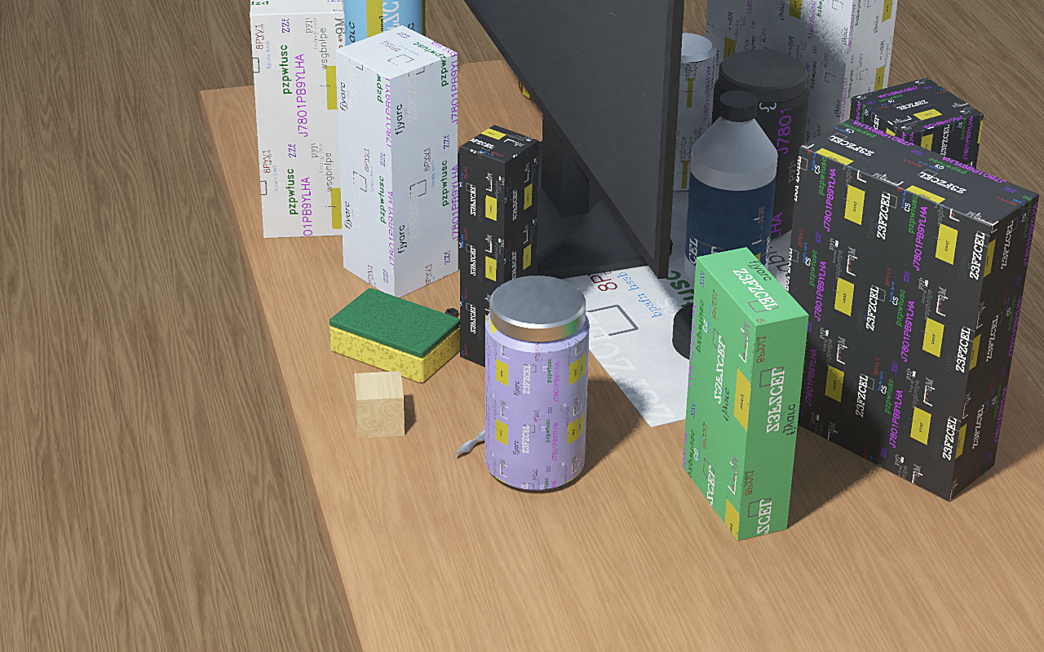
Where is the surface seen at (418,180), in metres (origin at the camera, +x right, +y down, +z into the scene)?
(-0.083, -0.116, 1.710)

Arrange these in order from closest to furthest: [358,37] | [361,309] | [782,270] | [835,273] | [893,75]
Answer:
1. [835,273]
2. [361,309]
3. [782,270]
4. [358,37]
5. [893,75]

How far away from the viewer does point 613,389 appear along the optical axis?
1.648 metres

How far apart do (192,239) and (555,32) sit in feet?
4.811

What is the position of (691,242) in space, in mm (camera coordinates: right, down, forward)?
(140, -69, 1767)

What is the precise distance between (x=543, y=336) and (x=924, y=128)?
0.360m

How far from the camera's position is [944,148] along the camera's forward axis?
1633 millimetres

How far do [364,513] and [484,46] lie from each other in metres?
2.230

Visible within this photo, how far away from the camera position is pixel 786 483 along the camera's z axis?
1.483 meters

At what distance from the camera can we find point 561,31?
172.8 centimetres

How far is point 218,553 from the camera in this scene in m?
2.516

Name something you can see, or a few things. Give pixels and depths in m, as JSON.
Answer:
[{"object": "sponge", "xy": [395, 334], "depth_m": 1.654}]

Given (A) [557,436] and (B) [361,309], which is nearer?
(A) [557,436]

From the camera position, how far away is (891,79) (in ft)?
11.733

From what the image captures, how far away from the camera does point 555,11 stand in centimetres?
173.6

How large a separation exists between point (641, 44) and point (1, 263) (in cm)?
171.9

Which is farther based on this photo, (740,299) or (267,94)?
(267,94)

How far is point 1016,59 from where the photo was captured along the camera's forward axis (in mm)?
3647
